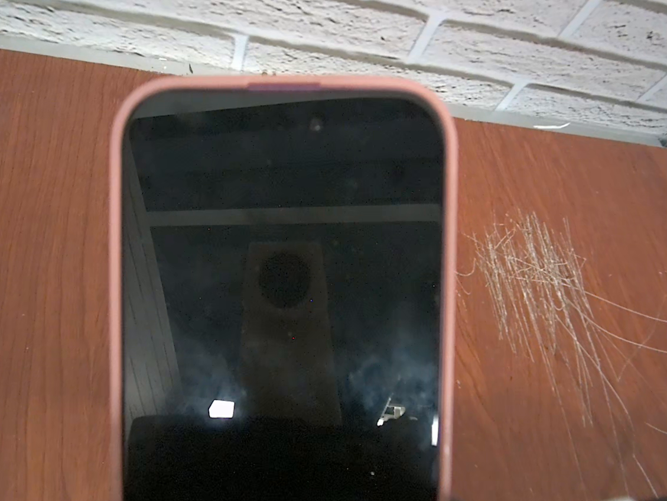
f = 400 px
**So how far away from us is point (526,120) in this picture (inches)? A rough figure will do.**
20

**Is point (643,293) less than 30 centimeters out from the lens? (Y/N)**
N

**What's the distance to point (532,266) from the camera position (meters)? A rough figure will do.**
0.39

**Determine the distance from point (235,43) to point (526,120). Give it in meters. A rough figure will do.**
0.35

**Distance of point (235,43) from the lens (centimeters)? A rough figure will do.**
36

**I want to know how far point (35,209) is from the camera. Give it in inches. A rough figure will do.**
10

